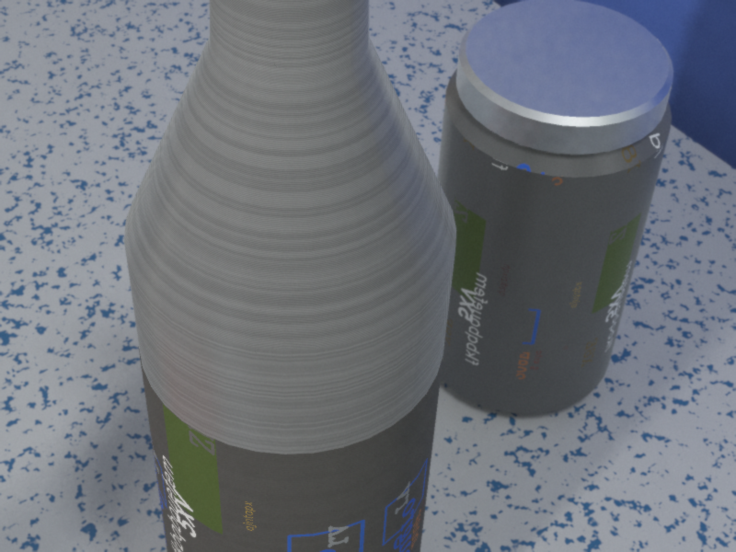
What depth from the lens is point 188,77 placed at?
0.64 m

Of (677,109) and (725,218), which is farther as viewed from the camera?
(677,109)

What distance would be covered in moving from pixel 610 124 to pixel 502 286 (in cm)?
7.6

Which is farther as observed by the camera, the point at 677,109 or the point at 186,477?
the point at 677,109

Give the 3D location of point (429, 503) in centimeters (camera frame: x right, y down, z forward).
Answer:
(2.2, 8.3, 46.0)

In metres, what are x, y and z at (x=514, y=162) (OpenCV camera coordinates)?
(0.047, -0.036, 0.402)

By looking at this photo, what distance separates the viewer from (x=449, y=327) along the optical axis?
0.47 m

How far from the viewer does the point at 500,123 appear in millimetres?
399

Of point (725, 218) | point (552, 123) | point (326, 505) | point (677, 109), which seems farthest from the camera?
point (677, 109)

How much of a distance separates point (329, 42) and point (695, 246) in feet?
1.18

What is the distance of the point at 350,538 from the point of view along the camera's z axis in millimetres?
319

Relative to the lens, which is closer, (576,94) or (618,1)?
(576,94)

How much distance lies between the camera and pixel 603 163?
401 millimetres

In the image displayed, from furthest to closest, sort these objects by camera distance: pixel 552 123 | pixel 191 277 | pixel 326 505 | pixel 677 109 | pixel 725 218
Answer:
pixel 677 109 → pixel 725 218 → pixel 552 123 → pixel 326 505 → pixel 191 277

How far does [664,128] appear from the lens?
0.42 meters

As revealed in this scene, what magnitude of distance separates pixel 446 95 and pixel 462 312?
0.269 feet

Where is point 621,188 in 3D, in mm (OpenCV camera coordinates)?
(82, -28, 409)

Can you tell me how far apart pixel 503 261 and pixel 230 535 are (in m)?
0.16

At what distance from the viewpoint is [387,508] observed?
320 mm

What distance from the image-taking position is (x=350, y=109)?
249 mm

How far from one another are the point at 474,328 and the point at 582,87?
10.4 centimetres

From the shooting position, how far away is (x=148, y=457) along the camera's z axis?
0.47 meters
